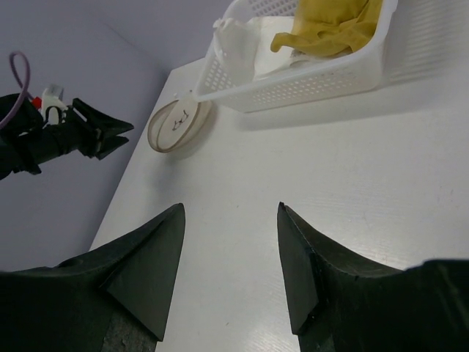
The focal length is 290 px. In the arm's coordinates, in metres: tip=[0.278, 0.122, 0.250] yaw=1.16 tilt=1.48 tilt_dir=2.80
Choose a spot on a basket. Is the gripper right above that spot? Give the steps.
Basket: at (355, 72)
Going straight down, the gripper lands at: (382, 288)
Error right in the picture ~ 0.052 m (as if seen from straight overhead; perspective puts the point's pixel left of the landing spot)
Error up in the picture ~ 0.244 m
Picture right, in the arm's axes = (cos(yaw), sin(yaw)) = (cos(1.16), sin(1.16)) = (0.399, 0.917)
Picture up, in the arm's axes = (-sin(yaw), cos(yaw)) = (-0.917, 0.399)
Move = error right * picture right + error up * picture up = 0.052 * (0.399, 0.917) + 0.244 * (-0.917, 0.399) = (-0.203, 0.145) m
Target = tip + move = (0.278, 0.122) + (-0.203, 0.145) = (0.075, 0.267) m
Length of the move = sqrt((-0.203)**2 + 0.145**2) = 0.249 m
Lined up (within 0.02 m)? 0.249 >= 0.02, so no
